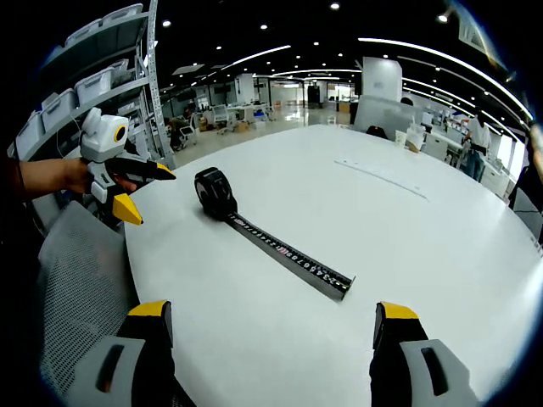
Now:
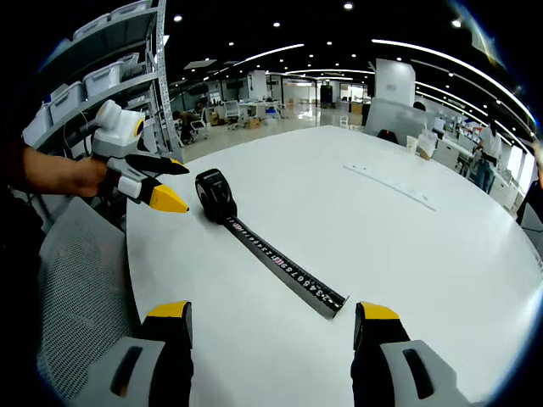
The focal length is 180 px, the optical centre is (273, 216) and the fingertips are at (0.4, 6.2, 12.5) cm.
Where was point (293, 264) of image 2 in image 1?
[298, 253]
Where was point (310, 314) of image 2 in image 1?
[318, 297]
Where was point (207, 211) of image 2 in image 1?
[207, 209]
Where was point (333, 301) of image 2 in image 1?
[340, 283]
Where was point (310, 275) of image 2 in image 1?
[316, 261]
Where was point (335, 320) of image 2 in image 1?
[344, 302]
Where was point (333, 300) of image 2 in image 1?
[340, 282]
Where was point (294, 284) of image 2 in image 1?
[300, 270]
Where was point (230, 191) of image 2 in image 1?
[230, 188]
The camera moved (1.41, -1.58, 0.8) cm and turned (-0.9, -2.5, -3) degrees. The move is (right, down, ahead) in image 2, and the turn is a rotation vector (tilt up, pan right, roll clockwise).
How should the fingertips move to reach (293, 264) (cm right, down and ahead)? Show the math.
Same point in image 1: (298, 253)
Lens distortion: too large to triangulate
Estimated depth ≈ 22.5 cm
Right of the camera ≈ 2.6 cm
Down from the camera ≈ 6.2 cm
Offset = (right, down, depth) - fingertips = (2.6, 6.2, 22.5) - (0.4, 6.2, 12.5) = (2.2, 0.0, 10.0) cm
Between the fingers? no
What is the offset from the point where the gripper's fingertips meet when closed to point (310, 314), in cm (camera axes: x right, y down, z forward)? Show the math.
Same point in image 1: (318, 297)
Lens distortion: too large to triangulate
Estimated depth ≈ 18.2 cm
Right of the camera ≈ 4.3 cm
Down from the camera ≈ 11.2 cm
Offset = (right, down, depth) - fingertips = (4.3, 11.2, 18.2) - (0.4, 6.2, 12.5) = (3.9, 5.0, 5.7) cm
Between the fingers? no
